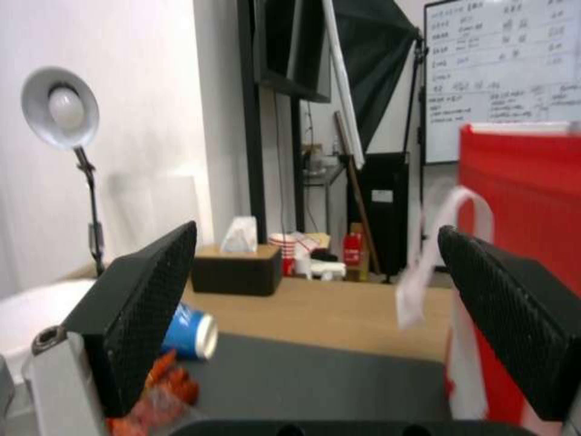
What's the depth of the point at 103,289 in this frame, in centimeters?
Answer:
About 8.0 cm
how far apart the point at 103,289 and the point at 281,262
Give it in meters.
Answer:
About 0.721 m
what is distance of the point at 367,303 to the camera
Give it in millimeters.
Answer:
About 681 mm
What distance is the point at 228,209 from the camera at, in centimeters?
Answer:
About 92.4 cm
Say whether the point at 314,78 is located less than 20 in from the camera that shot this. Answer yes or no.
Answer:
No
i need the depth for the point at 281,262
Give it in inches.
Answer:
About 31.4 in
